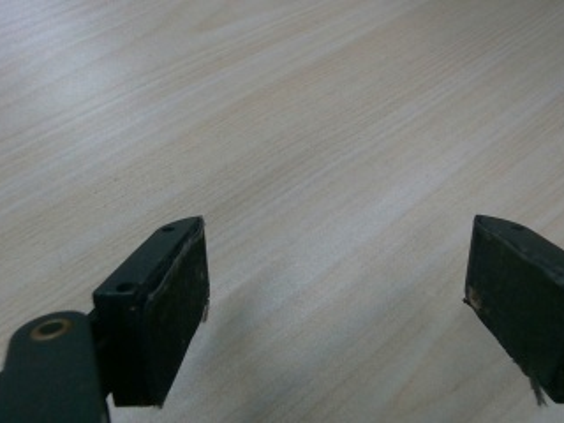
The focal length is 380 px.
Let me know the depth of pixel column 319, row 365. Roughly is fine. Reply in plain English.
I'd say 108 mm.
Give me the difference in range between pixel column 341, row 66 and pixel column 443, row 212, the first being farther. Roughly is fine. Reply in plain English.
Around 39 mm, I think.
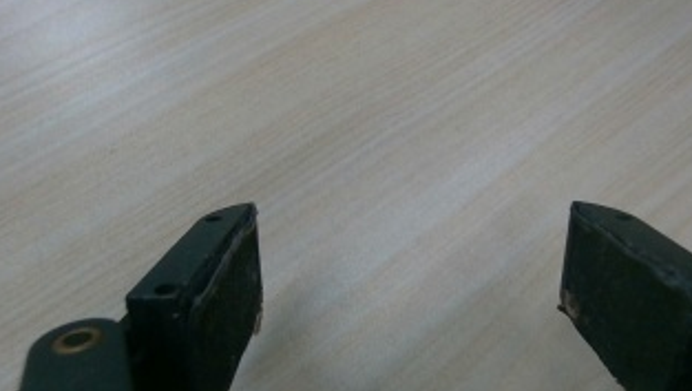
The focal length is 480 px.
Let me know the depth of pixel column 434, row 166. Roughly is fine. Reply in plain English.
I'd say 135 mm.
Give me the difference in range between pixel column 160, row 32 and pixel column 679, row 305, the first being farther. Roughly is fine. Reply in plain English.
Around 100 mm, I think.
